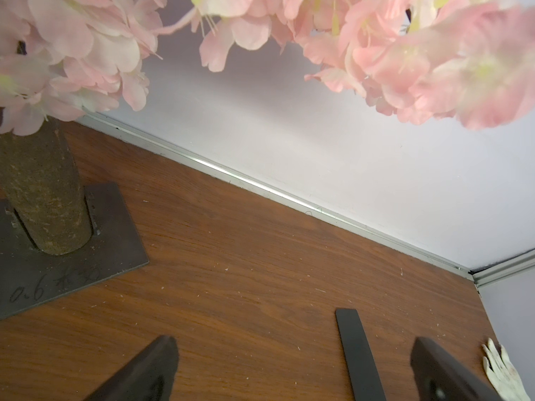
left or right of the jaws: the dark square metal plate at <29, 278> left
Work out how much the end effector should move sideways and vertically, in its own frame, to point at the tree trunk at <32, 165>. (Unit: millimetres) left 203, then up 28
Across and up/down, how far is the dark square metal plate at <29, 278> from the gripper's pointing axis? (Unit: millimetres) left 296, then down 104
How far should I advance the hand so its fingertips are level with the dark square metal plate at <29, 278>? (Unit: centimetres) 13.9
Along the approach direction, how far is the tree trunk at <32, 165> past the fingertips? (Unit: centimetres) 11.4
